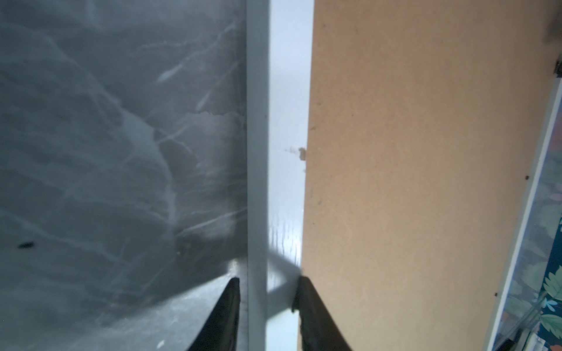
viewer distance to the spot at (85, 270): 80 mm
camera-to-spot at (275, 324) distance: 88 mm
estimated depth of the spot at (199, 172): 92 mm
farther item, the spot at (252, 281) vs the spot at (381, 301): The spot at (381, 301)
the spot at (154, 166) z distance from camera: 84 mm
the spot at (440, 49) z-depth: 136 mm
